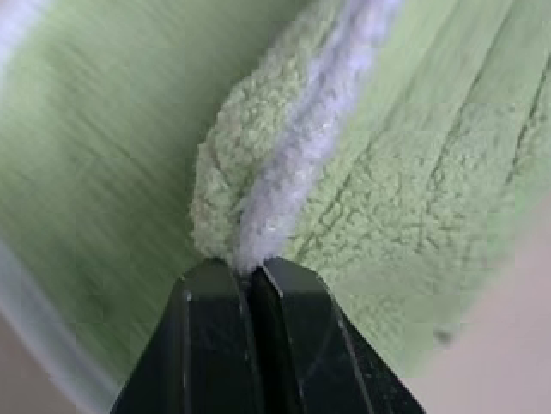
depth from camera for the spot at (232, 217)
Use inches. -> 3.6 inches
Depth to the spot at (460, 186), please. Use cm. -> 12.4 centimetres
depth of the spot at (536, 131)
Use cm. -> 13.8 centimetres
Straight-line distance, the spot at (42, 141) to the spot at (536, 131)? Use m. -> 0.097 metres
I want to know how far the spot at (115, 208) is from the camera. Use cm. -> 12.3 centimetres
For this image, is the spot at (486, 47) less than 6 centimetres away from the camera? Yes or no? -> no
